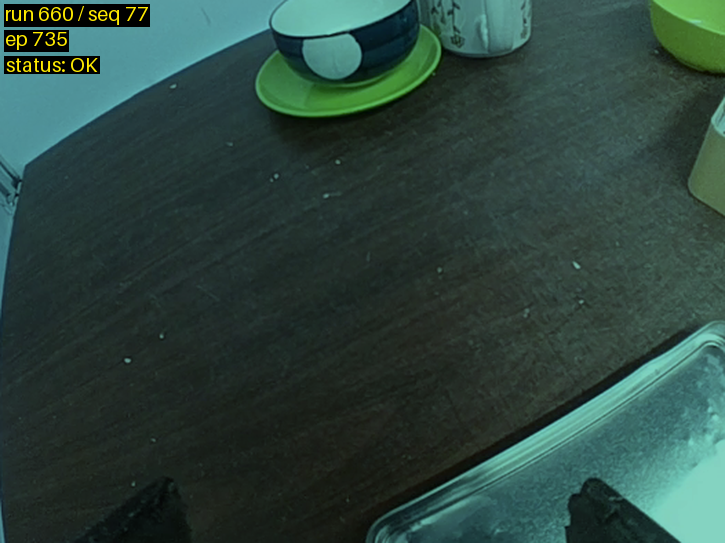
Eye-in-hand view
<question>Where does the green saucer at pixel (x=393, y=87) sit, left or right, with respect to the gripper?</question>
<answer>right</answer>
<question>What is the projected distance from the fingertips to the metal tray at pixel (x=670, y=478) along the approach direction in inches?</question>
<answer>1.7</answer>
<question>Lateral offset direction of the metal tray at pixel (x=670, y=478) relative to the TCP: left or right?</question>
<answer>right</answer>
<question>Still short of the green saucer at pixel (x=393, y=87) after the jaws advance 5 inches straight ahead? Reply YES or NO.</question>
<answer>YES</answer>
